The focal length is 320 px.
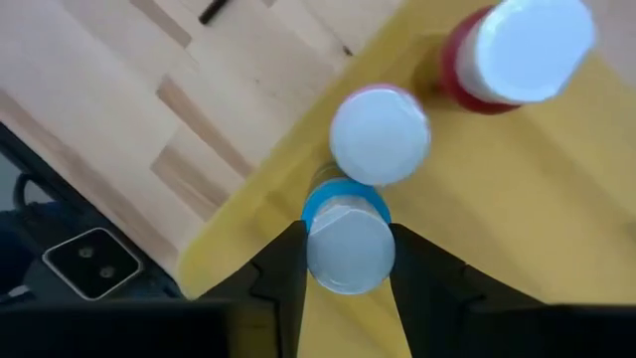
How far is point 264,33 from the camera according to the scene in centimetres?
18.3

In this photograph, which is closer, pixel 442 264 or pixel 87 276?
pixel 442 264

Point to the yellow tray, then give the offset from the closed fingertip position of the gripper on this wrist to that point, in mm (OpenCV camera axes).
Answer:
[556, 229], offset (125, 9, 72)

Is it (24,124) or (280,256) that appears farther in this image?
(24,124)

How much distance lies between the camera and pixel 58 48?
208mm

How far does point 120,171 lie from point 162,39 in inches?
3.71

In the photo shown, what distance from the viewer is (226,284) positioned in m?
0.064

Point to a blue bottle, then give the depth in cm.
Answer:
[347,239], 9.2 cm

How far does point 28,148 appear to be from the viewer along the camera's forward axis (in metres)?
0.230

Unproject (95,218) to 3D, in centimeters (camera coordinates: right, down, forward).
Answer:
(-16.0, 2.7, 23.0)

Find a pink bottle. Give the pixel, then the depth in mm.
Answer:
(379,134), 87 mm

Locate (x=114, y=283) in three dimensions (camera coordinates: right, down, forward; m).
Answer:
(-0.130, 0.066, 0.203)

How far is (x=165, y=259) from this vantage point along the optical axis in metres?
0.233

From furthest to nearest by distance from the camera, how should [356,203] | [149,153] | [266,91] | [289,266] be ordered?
1. [149,153]
2. [266,91]
3. [356,203]
4. [289,266]

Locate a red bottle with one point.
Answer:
[517,55]

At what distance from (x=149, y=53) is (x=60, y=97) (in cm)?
7.7

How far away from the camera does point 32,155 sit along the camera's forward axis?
0.756 ft

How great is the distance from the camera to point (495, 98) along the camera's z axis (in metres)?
0.084

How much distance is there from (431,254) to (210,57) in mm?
172

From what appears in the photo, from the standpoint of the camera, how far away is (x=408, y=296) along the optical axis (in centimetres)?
8.5

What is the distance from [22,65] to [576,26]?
0.298 meters
